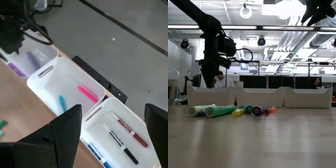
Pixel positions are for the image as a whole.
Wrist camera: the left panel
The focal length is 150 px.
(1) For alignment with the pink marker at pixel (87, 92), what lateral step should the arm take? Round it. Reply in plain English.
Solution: The left/right displacement of the pink marker at pixel (87, 92) relative to the tool tip is 5 cm to the left.
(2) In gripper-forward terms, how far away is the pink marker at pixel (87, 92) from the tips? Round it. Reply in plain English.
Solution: Depth-wise, along the approach, the pink marker at pixel (87, 92) lies in front of the fingers by 35 cm.
